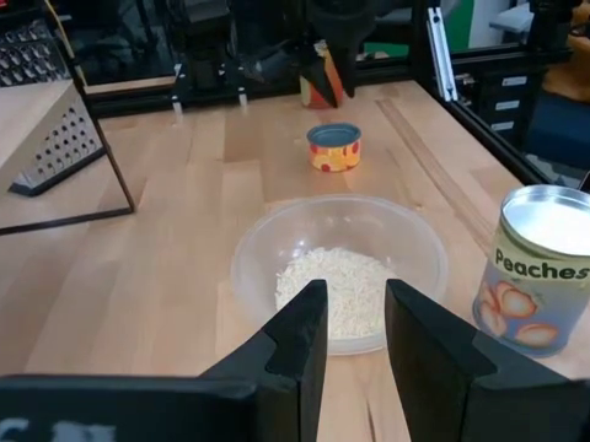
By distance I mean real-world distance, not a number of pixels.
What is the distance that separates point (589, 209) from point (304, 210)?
0.206 metres

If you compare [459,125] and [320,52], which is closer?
[320,52]

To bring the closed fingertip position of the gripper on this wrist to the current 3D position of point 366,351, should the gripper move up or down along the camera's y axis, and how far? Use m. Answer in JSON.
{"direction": "down", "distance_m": 0.071}

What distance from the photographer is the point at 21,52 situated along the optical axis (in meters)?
0.448

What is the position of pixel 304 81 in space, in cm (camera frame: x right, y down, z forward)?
(1.5, -21.0, 60.1)

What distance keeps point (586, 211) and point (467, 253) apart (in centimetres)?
12.4

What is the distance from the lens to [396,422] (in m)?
0.236

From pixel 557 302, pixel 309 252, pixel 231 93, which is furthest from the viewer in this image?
pixel 231 93

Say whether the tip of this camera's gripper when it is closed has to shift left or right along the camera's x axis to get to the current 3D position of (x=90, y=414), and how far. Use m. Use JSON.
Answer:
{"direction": "left", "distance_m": 0.035}

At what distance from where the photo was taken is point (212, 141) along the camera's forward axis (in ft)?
1.849

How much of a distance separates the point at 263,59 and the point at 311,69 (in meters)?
0.056

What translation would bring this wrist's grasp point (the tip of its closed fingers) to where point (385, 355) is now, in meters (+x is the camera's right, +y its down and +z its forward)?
(0.047, 0.074, 0.166)

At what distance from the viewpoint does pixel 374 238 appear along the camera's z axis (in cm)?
34.5

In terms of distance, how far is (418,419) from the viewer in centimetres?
7.7

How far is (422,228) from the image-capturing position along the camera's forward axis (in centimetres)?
30.8

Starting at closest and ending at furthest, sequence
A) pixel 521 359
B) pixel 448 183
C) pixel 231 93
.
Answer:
1. pixel 521 359
2. pixel 448 183
3. pixel 231 93

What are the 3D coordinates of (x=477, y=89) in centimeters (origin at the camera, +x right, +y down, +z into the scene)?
(32.9, -23.8, 69.7)

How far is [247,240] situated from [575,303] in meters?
0.225

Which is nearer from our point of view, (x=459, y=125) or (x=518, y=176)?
(x=518, y=176)

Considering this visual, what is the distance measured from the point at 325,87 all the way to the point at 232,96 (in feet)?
0.790

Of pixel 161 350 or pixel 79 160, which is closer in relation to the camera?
pixel 161 350

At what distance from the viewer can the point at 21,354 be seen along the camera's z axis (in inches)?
12.13

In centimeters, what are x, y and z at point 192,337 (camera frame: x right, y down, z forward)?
(-7.7, 8.8, 30.5)

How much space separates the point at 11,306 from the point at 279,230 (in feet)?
0.783

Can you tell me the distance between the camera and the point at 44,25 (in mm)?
449

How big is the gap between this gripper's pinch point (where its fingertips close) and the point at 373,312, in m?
0.193

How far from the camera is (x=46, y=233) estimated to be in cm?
42.9
